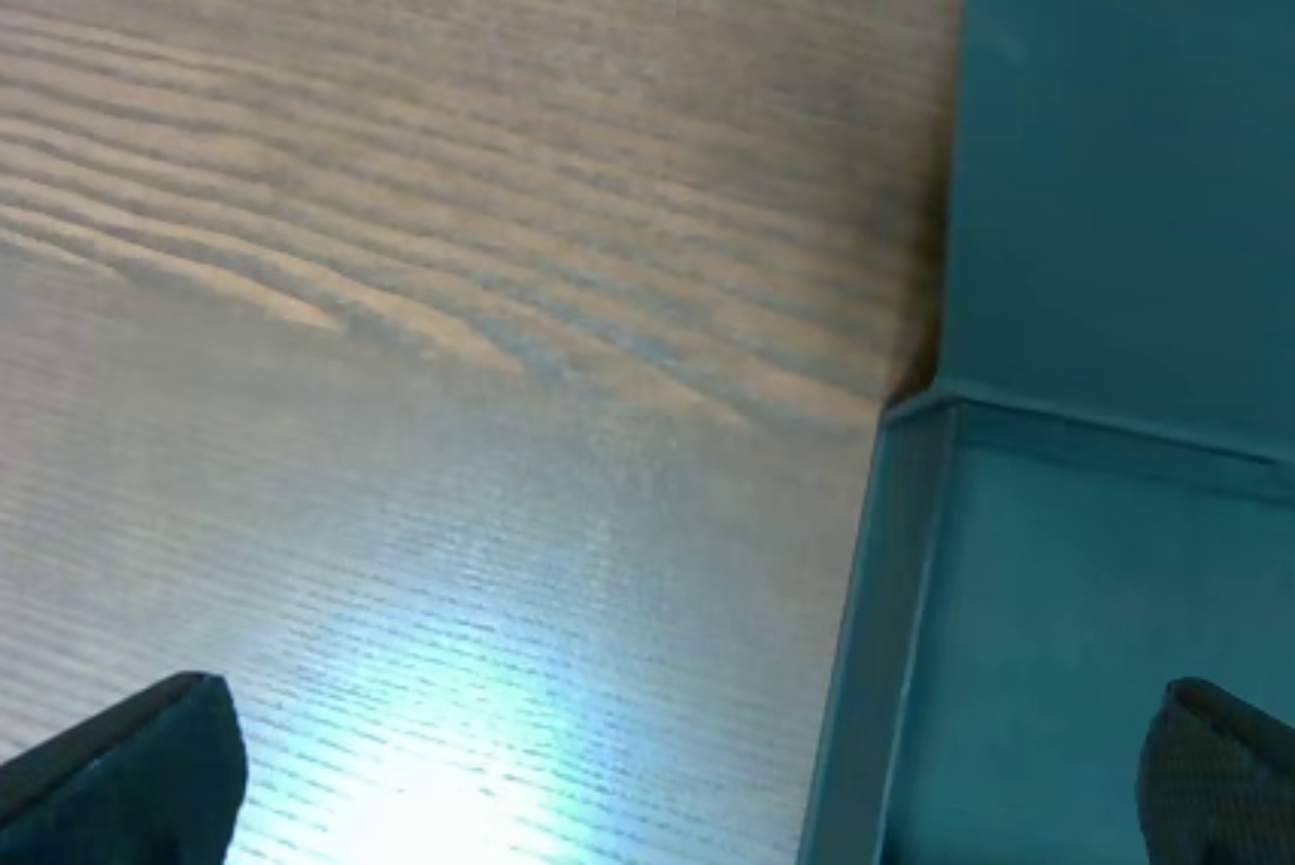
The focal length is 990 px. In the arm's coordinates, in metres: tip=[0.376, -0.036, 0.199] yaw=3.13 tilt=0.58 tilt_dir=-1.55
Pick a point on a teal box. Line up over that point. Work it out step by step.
Teal box: pixel (1260, 468)
Where the gripper would land: (691, 574)
Offset right in the picture ≈ 0.139 m
Offset up in the picture ≈ 0.033 m
Picture right, in the arm's axes = (cos(yaw), sin(yaw)) = (cos(3.13), sin(3.13)) = (-1.000, 0.012)
Picture up, in the arm's axes = (-sin(yaw), cos(yaw)) = (-0.012, -1.000)
Move = offset right * picture right + offset up * picture up = 0.139 * (-1.000, 0.012) + 0.033 * (-0.012, -1.000) = (-0.139, -0.031) m
New position = tip + move = (0.376, -0.036) + (-0.139, -0.031) = (0.237, -0.067) m
Length of the move = sqrt((-0.139)^2 + (-0.031)^2) = 0.142 m
Already lined up (within 0.02 m)? 0.142 >= 0.02, so no
